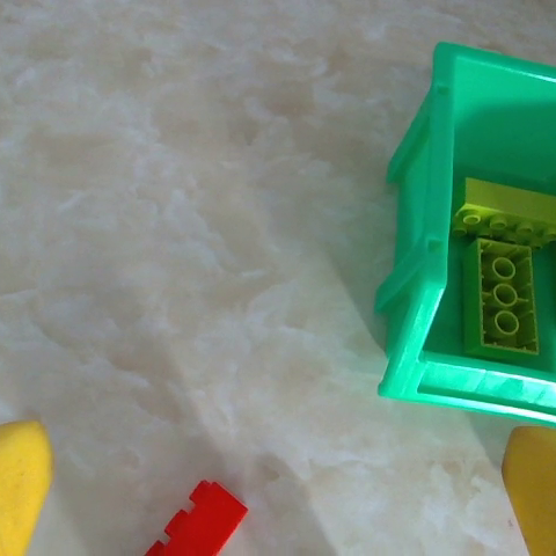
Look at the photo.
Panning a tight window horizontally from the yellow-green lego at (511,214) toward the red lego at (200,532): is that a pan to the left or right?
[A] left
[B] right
A

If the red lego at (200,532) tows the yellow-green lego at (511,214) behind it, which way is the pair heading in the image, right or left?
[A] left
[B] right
A

